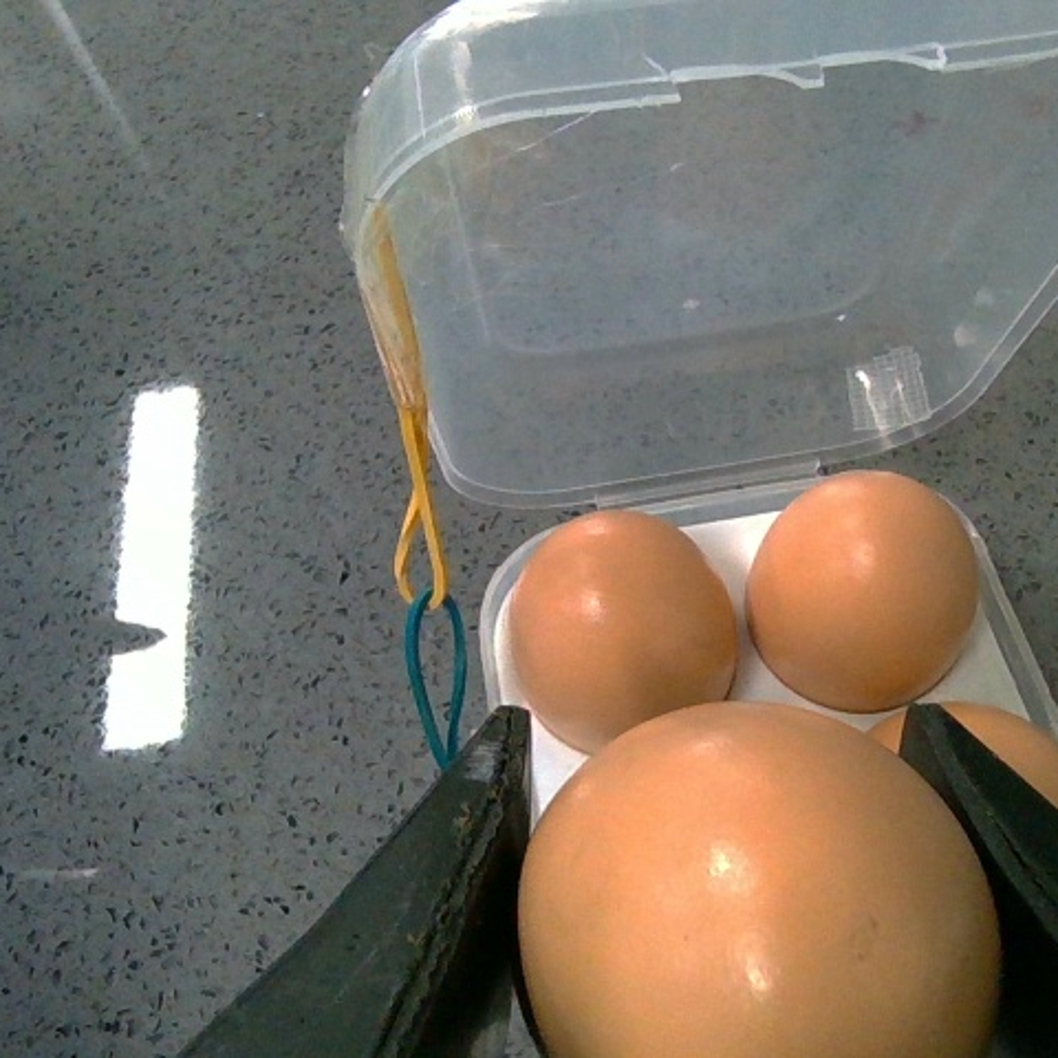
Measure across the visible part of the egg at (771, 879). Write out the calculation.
True size ≈ 3.9 cm
Opposite edges: (523, 879), (984, 879)
Size in the image = 984 − 523 = 461 px
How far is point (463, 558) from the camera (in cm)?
21.1
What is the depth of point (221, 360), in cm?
25.0
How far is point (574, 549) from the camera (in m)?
0.144
